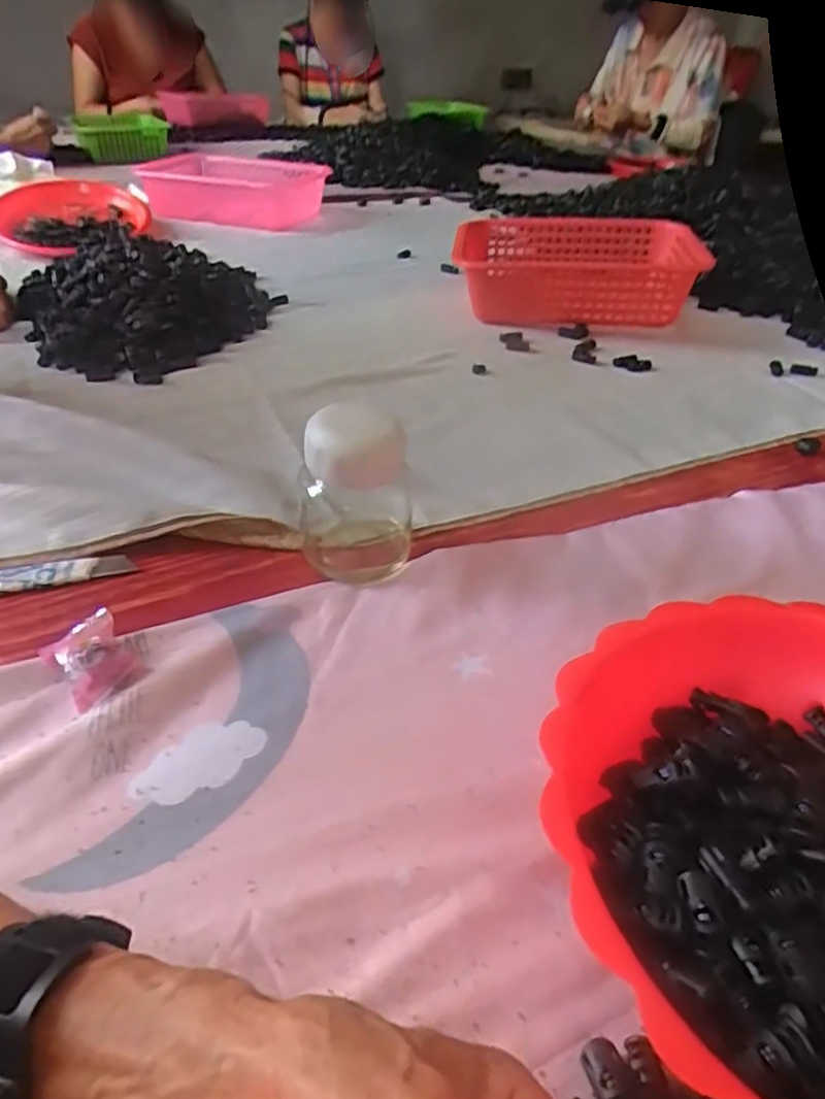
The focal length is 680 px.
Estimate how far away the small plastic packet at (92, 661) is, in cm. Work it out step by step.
Opposite edges: (73, 700), (140, 654)
Physical size ≈ 4.7 cm
Apparent size = √((140 - 73)² + (700 - 654)²) = 81 px
Distance from the camera = focal length · physical size / apparent size = 680 · 4.7 / 81 = 39.5 cm
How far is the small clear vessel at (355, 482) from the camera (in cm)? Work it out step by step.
Opposite edges: (355, 403), (355, 584)
Physical size ≈ 12.1 cm
Apparent size = 584 - 403 = 181 px
Distance from the camera = focal length · physical size / apparent size = 680 · 12.1 / 181 = 45.5 cm
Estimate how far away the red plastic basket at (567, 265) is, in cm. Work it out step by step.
Opposite edges: (451, 262), (714, 267)
Physical size ≈ 33.9 cm
Apparent size = √((714 - 451)² + (267 - 262)²) = 263 px
Distance from the camera = focal length · physical size / apparent size = 680 · 33.9 / 263 = 87.7 cm
